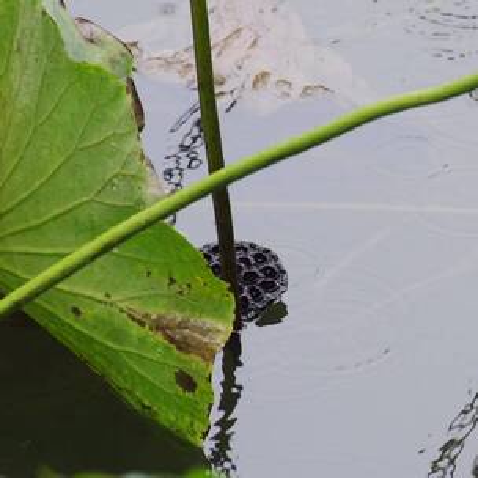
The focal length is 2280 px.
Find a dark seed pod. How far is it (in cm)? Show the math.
Location: (252, 275)
Edge pixels: (213, 242), (279, 301)
Size in pixels = √((279 − 213)² + (301 − 242)²) = 89 px
True size ≈ 9.8 cm
Distance = focal length × true size / size in pixels = 2280 × 9.8 / 89 = 251.1 cm
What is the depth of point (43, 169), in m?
2.097
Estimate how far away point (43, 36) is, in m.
2.060
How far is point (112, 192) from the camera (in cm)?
208.6
